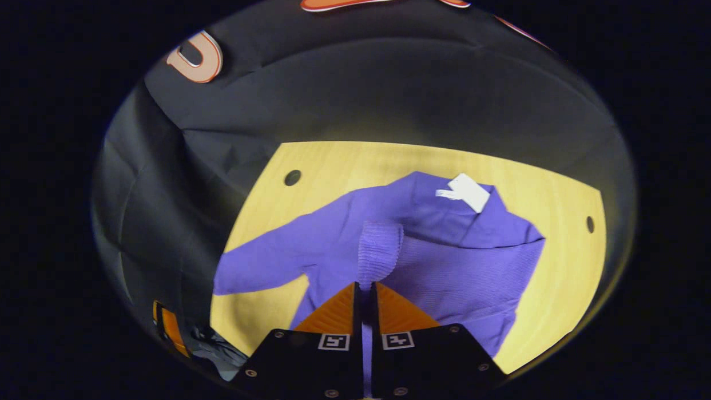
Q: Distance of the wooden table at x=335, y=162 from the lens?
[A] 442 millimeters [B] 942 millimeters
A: A
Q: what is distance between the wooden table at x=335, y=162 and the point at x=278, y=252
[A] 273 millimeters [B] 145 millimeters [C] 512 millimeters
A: A
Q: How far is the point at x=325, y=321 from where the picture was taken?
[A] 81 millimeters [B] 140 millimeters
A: A
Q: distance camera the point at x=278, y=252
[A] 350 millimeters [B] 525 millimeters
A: A
